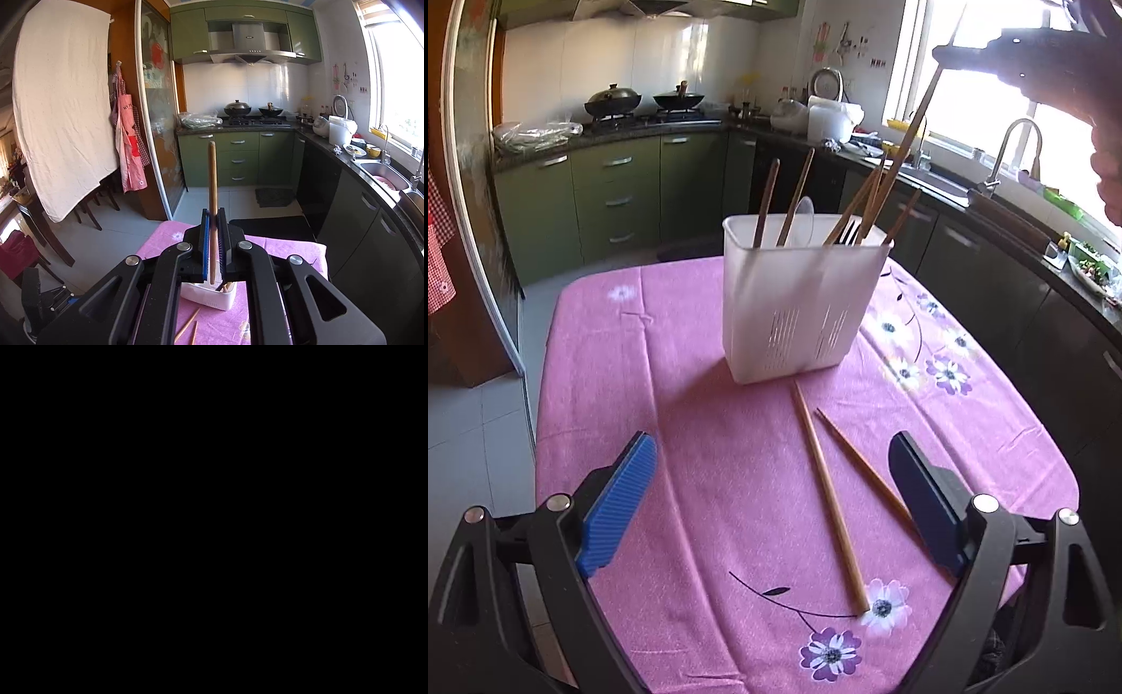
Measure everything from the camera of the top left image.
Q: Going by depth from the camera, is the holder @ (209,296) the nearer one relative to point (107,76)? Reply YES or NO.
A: YES
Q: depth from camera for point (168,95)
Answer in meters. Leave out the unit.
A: 1.545
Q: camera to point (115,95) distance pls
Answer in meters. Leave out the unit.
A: 1.028
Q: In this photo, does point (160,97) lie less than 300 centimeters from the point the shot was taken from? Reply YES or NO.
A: YES
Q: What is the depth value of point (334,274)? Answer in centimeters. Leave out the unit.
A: 71.6
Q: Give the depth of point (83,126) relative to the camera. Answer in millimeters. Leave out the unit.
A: 793
